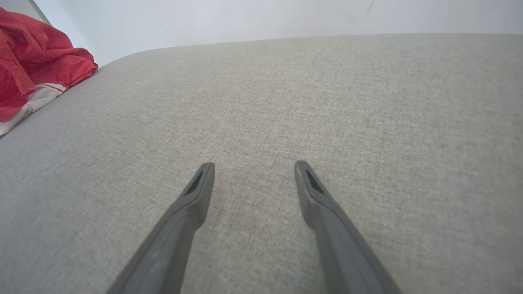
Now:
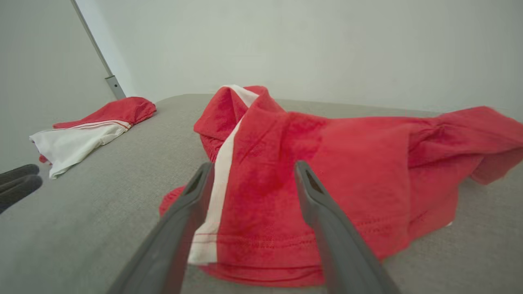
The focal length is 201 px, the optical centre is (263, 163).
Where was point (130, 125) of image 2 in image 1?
[65, 88]
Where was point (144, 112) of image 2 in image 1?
[81, 70]
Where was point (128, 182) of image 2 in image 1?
[42, 144]
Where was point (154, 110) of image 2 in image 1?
[93, 68]
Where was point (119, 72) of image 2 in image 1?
[73, 40]
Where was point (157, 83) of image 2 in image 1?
[115, 46]
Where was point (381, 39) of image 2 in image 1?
out of view
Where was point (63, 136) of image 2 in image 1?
out of view
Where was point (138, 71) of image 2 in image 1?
[92, 34]
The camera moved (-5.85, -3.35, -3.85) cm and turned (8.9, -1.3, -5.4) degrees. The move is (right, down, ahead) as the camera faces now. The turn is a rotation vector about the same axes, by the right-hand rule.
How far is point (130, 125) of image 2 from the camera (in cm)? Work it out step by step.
Match in image 1: (65, 88)
Lens distortion: too large to triangulate
Depth ~ 39.9 cm
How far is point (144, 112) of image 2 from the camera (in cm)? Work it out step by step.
Match in image 1: (81, 70)
Lens distortion: too large to triangulate
Depth ~ 42.0 cm
